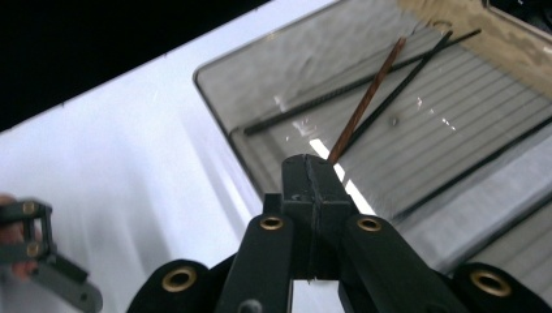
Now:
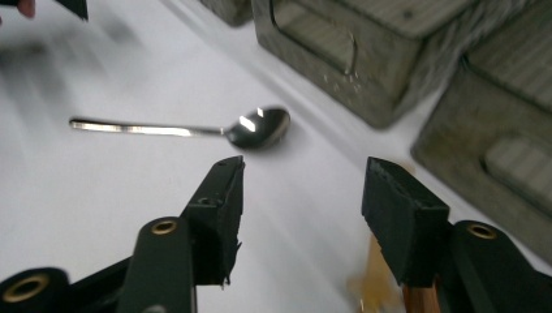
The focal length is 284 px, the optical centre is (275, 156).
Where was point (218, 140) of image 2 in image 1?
out of view
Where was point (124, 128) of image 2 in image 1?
out of view
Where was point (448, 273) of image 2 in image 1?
on the gripper
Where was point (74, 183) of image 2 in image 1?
out of view
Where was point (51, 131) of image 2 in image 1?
out of view
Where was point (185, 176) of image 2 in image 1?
out of view
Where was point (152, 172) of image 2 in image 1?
out of view
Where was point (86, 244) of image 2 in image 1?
out of view
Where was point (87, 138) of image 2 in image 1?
out of view
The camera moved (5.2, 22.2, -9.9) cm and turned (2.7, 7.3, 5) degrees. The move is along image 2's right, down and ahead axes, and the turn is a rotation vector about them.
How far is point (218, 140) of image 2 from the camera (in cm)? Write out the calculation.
Match in image 1: out of view, so can't triangulate
Depth by eye ≈ 21.1 cm
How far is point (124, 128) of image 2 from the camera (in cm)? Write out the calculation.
Match in image 1: out of view, so can't triangulate
Depth by eye ≈ 22.6 cm
